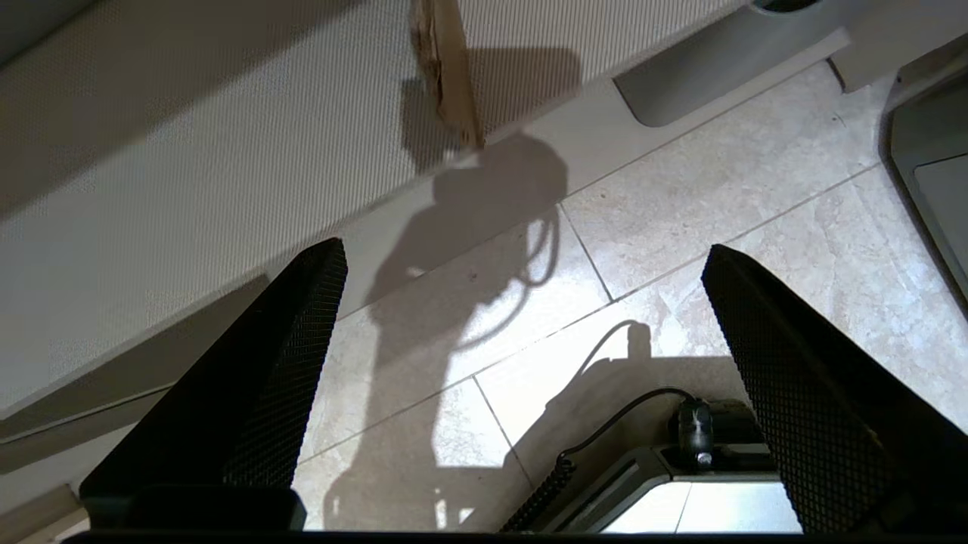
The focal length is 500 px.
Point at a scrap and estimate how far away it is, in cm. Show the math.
Location: (446, 69)
Edges: (422, 78), (469, 69)
Span in pixels = sqrt((469 - 422)^2 + (78 - 69)^2) = 48 px
Actual span: about 1.6 cm
Depth = focal length * actual span / span in pixels = 500 * 1.6 / 48 = 16.7 cm
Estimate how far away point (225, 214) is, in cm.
17.5
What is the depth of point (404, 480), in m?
0.601
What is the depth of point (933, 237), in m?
0.530
